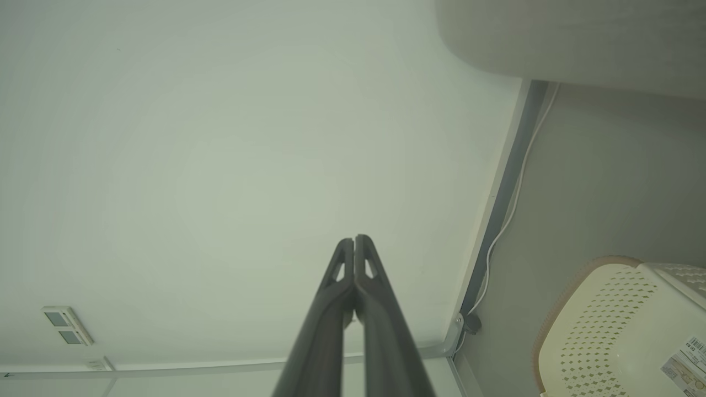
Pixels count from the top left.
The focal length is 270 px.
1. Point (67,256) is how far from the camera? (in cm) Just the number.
70.5
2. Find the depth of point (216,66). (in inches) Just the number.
21.5
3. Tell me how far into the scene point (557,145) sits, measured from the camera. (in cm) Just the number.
60.2
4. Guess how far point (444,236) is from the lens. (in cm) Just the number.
81.3
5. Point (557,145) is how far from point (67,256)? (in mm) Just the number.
1269
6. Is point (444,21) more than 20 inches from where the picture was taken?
Nope
